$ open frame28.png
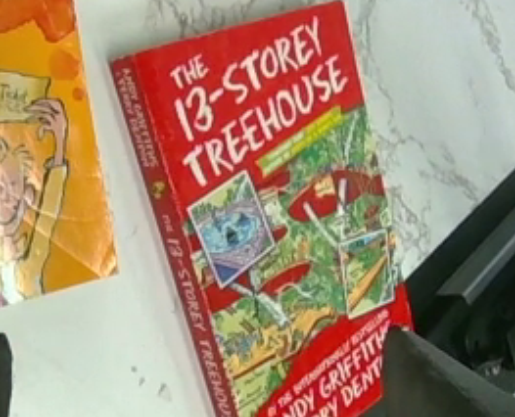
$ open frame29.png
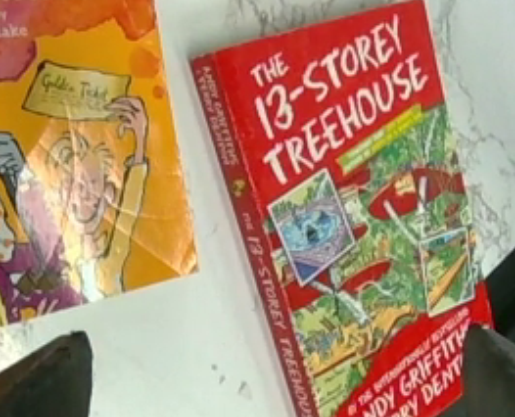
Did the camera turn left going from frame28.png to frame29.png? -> Yes
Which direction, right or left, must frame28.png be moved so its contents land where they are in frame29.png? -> Right
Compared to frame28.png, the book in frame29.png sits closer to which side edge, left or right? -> Right
